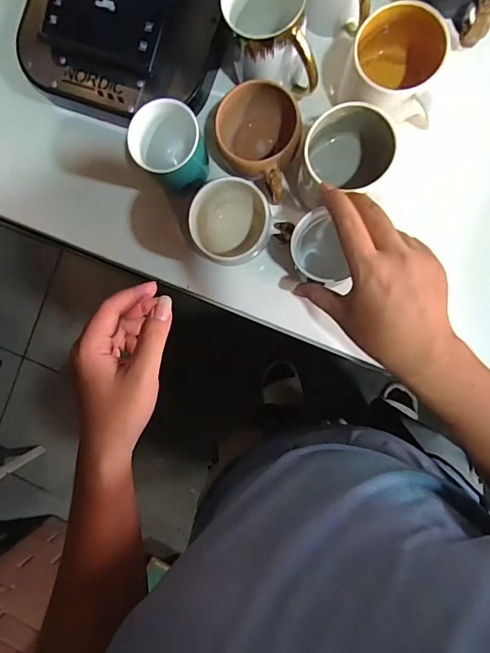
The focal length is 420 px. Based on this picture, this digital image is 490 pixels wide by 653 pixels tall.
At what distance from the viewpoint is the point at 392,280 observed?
0.313 m

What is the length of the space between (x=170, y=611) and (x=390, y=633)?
0.396 feet

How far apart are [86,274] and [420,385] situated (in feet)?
4.359

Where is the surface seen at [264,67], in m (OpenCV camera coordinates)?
(0.019, -0.254, 0.428)

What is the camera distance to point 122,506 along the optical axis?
0.325 metres

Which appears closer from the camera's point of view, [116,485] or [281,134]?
[116,485]

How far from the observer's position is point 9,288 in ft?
4.935

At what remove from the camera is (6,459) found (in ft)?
4.683

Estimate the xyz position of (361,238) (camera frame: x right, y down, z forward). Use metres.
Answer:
(0.085, -0.064, 0.316)

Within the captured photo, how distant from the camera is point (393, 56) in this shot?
1.428 ft

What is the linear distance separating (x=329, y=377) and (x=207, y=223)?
0.955 metres

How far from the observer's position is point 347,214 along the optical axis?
320mm

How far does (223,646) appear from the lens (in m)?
0.197

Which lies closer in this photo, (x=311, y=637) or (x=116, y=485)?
(x=311, y=637)

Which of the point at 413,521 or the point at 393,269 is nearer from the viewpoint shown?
the point at 413,521

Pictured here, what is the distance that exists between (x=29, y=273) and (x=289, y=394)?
963mm

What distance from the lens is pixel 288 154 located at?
16.02 inches

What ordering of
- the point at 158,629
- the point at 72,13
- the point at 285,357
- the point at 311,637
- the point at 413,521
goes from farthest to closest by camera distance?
1. the point at 285,357
2. the point at 72,13
3. the point at 413,521
4. the point at 158,629
5. the point at 311,637

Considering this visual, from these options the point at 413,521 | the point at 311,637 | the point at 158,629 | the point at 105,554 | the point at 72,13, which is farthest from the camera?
the point at 72,13

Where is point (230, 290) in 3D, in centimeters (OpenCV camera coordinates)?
(-1.6, -3.9, 46.8)

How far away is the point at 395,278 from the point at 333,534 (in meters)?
0.180

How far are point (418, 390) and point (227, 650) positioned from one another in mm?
215

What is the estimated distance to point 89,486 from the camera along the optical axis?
0.314 meters
